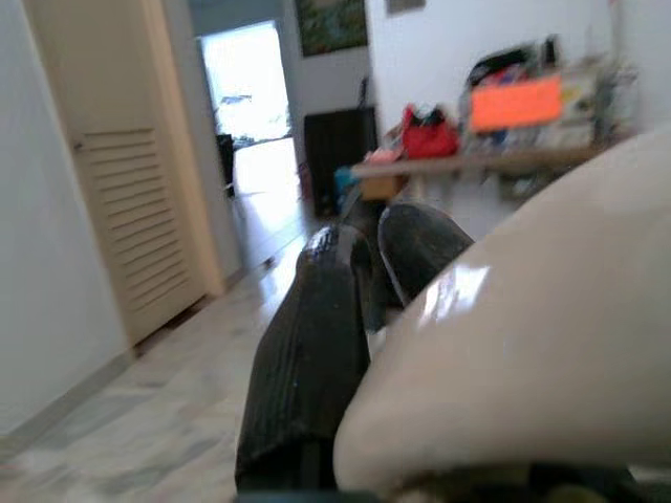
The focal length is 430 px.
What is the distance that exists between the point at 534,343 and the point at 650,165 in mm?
30

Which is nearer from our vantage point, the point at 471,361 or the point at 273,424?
the point at 471,361

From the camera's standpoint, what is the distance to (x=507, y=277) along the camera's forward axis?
2.42 inches

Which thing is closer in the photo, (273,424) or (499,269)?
(499,269)

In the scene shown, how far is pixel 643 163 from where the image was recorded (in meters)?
0.060

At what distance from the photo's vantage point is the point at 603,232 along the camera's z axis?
0.055 meters

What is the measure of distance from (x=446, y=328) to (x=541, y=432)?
0.019 m

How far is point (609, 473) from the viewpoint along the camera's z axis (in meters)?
0.062

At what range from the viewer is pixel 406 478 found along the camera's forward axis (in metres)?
0.066

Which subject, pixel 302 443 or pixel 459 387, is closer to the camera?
pixel 459 387

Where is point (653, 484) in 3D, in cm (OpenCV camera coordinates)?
(8.6, 6.5, 11.6)

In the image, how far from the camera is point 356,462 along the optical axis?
6.8 centimetres

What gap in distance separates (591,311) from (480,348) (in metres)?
0.015

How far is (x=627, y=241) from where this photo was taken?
0.173 ft

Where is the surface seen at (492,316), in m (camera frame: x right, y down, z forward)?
(0.023, 0.010, 0.061)

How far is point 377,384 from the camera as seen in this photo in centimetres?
7.0

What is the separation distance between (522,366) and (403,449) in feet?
0.072
